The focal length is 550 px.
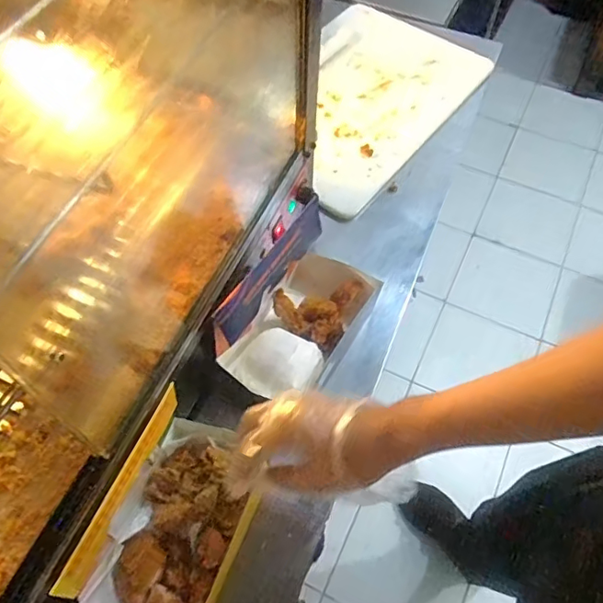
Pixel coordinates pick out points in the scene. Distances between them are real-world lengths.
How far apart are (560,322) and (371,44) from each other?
3.928 feet

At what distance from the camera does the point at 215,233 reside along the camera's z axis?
591 mm

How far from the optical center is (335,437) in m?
0.428

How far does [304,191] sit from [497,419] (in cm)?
39.4

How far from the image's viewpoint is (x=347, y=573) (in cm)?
127.6

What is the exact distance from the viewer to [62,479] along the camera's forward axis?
455 millimetres

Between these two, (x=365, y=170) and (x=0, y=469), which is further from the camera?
(x=365, y=170)

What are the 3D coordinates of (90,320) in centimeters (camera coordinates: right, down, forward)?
(-20.8, 1.8, 53.7)

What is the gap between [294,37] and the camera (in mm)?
570

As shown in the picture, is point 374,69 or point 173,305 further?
point 374,69

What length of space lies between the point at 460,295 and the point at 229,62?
1371 mm

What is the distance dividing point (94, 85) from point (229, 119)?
0.235 m

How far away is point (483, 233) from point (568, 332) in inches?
16.22

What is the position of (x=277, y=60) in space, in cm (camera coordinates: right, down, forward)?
(-2.7, -26.5, 60.1)

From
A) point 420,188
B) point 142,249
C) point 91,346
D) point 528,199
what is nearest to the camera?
point 91,346

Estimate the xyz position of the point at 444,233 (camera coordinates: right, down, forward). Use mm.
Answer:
(469, -222, 1802)

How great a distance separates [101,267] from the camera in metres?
0.567

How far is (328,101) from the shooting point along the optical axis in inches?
34.56

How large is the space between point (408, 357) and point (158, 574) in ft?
4.242

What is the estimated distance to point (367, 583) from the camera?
4.160ft

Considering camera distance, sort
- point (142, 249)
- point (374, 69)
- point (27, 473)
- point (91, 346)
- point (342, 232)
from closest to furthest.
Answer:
point (27, 473) < point (91, 346) < point (142, 249) < point (342, 232) < point (374, 69)

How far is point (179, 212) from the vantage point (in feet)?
1.972

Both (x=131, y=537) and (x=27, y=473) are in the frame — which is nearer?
(x=27, y=473)
